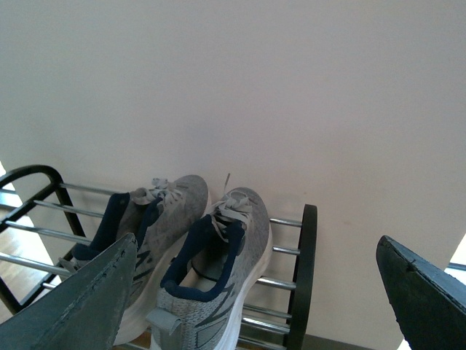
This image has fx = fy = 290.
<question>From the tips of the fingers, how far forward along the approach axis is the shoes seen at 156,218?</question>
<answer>18.2 centimetres.</answer>
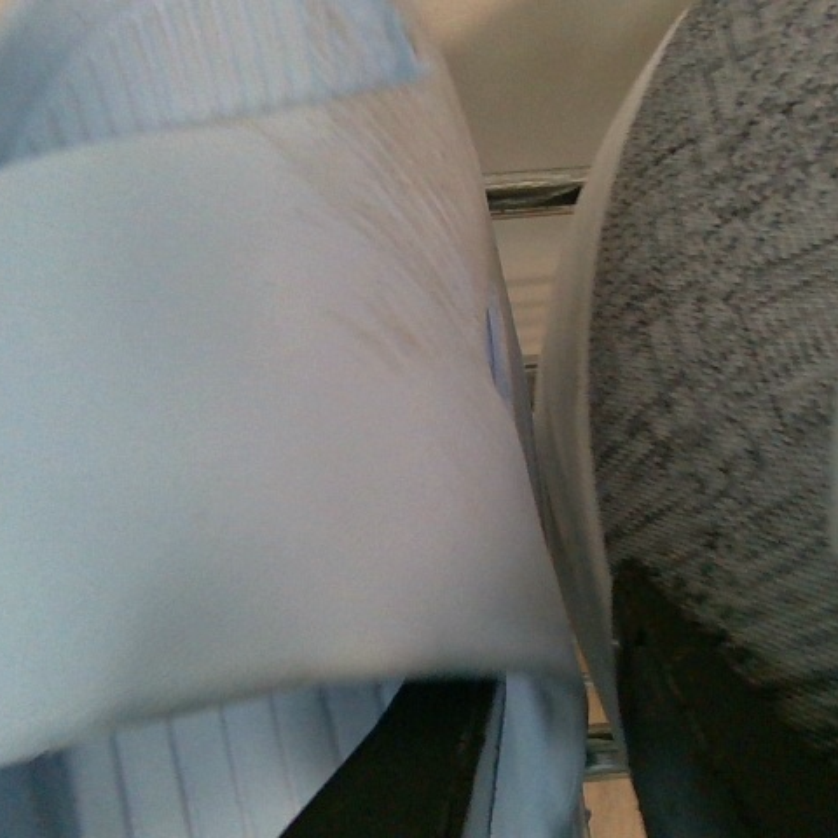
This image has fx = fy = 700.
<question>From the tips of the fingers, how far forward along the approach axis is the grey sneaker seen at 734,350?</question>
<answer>1.1 centimetres.</answer>
